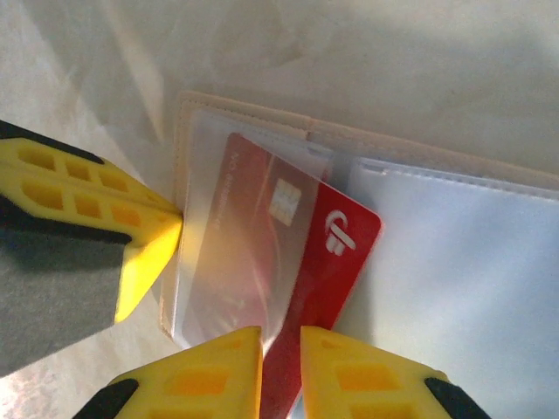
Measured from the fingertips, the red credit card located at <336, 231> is 0.04 m away.
